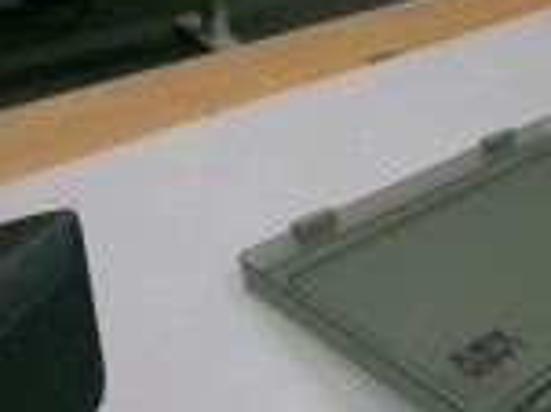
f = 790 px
* **depth to the lid at x=523, y=264:** 32.1cm
* **nearer item, the spot at x=297, y=147 vs the spot at x=443, y=362:** the spot at x=443, y=362
* **the spot at x=63, y=78 z distance from camera:** 191.0cm
* **the spot at x=392, y=238 distance to camera:** 33.7cm
* **depth of the spot at x=311, y=311:** 29.0cm
